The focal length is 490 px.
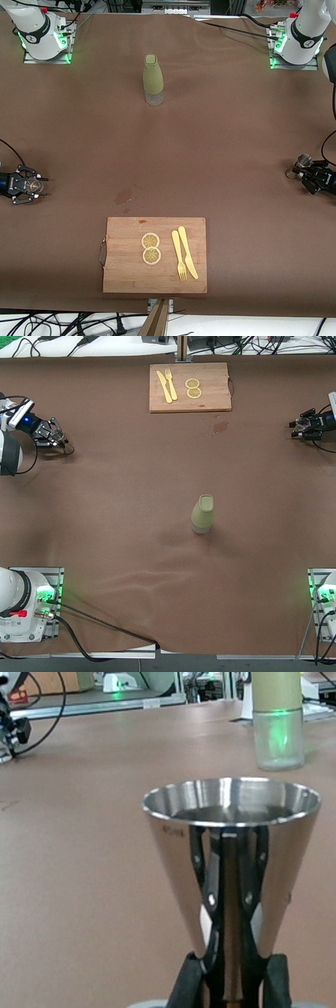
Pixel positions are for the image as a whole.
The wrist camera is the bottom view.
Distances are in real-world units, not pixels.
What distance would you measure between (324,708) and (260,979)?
43.31 inches

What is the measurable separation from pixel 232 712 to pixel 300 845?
137.4 centimetres

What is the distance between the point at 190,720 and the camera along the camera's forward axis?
134.8cm

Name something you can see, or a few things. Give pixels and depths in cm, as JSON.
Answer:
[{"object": "metal jigger", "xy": [232, 863], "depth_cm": 11.1}]

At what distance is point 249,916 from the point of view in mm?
118

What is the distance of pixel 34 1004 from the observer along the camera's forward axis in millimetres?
267

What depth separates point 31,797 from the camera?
687 millimetres

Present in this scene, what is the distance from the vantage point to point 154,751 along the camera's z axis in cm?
91.8

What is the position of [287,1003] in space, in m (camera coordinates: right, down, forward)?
(0.032, 0.044, 0.131)

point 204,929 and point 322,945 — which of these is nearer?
point 204,929

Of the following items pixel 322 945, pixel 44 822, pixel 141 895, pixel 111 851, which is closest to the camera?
pixel 322 945

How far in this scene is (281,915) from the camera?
127mm

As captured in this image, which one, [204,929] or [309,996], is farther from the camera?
[309,996]

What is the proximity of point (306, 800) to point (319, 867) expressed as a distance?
0.248 meters

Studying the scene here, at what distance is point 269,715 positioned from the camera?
65.3 centimetres

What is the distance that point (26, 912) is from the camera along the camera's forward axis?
14.35 inches

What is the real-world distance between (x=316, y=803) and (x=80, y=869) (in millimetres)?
325

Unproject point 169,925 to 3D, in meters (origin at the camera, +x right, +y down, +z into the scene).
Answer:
(0.002, 0.053, 0.318)
